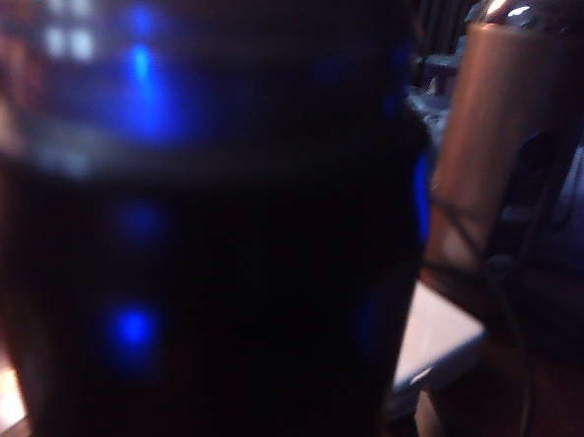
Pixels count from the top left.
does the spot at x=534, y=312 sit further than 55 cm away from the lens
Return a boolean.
False

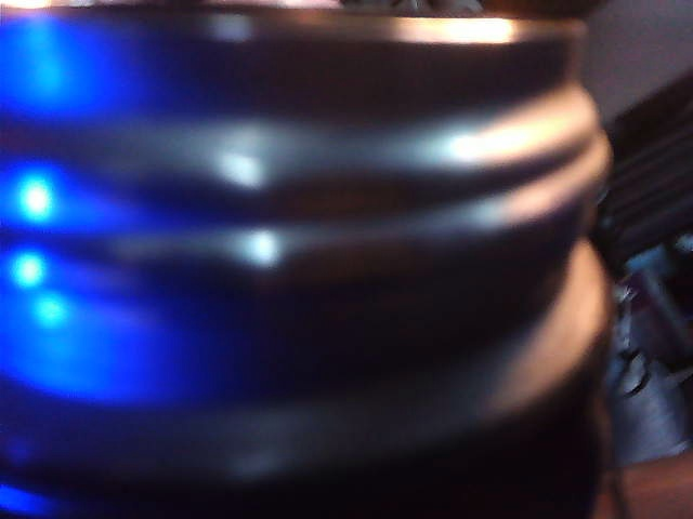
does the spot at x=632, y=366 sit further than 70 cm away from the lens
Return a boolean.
False

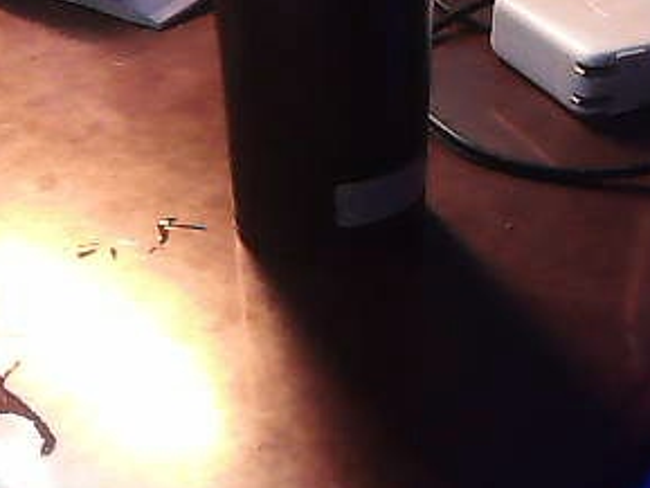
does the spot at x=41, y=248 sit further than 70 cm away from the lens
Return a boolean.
False

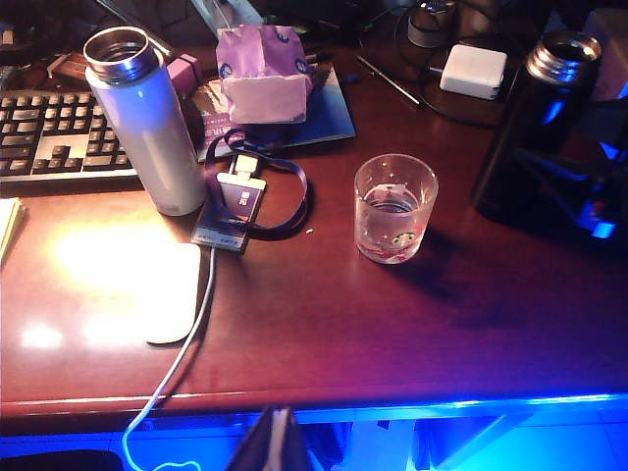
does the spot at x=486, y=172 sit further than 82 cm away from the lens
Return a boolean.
False

